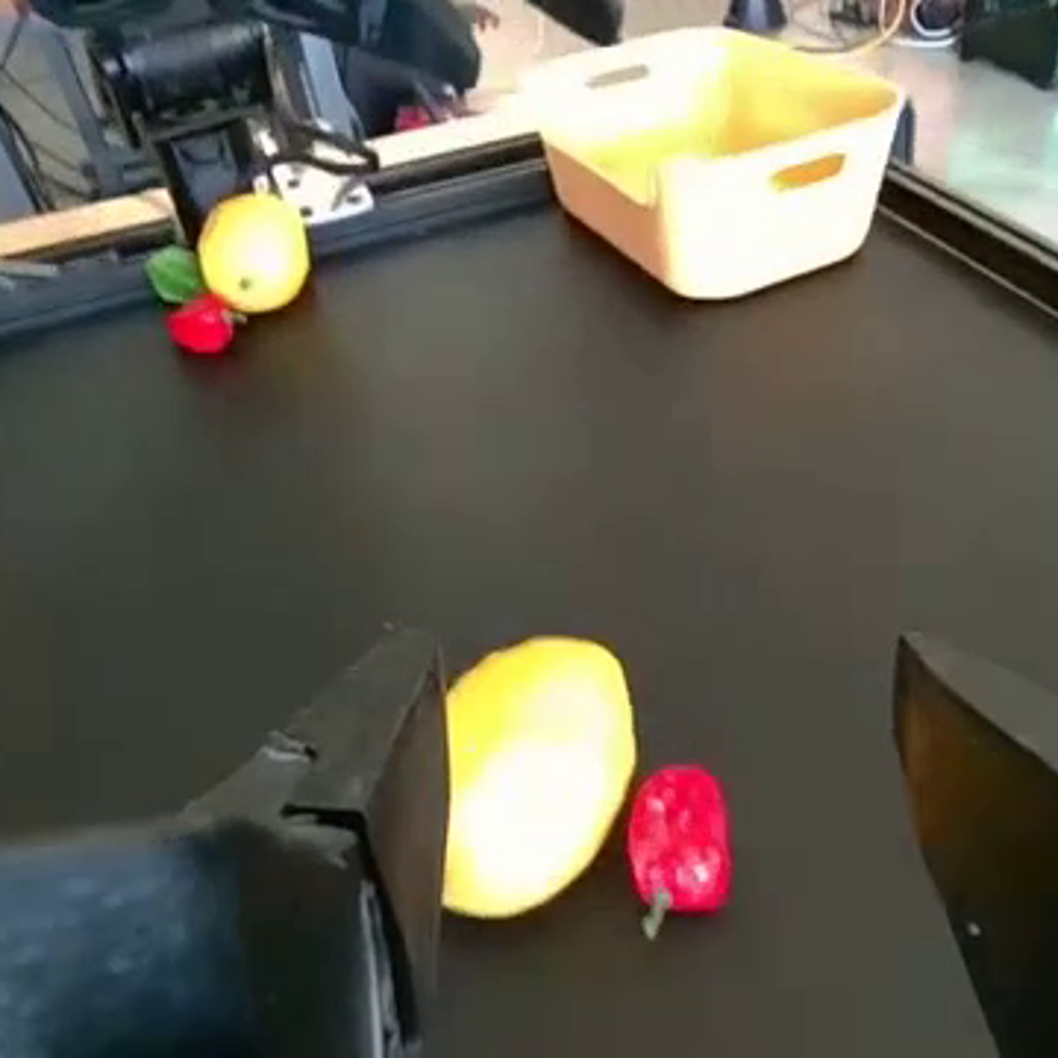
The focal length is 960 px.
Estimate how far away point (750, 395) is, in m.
0.426
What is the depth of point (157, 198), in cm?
68.5
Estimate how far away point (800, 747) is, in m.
0.284
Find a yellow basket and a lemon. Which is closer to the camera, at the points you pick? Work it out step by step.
Yellow basket: pixel (712, 130), depth ≈ 62.8 cm
Lemon: pixel (254, 245), depth ≈ 50.2 cm
Depths: 50.2 < 62.8
Closer: lemon
